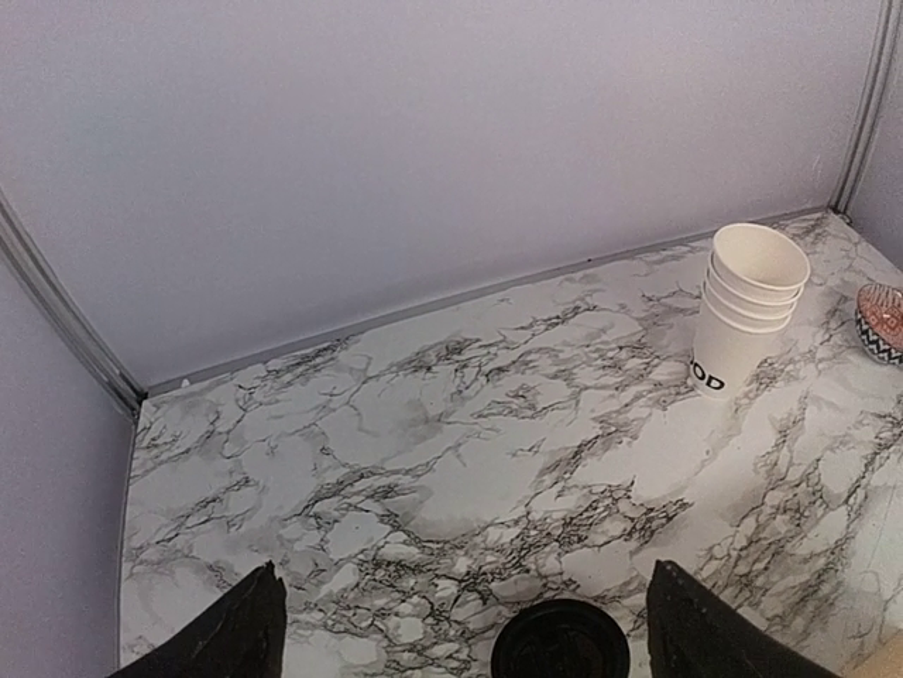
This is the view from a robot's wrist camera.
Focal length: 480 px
- what's the forward distance to the black plastic lid at x=559, y=639 from the fingertips along the gripper's pointing direction
I need it in centimeters. Leave out the unit.
= 11.0
- Which way is the black plastic lid at x=559, y=639, left or right of the gripper jaws?
= right
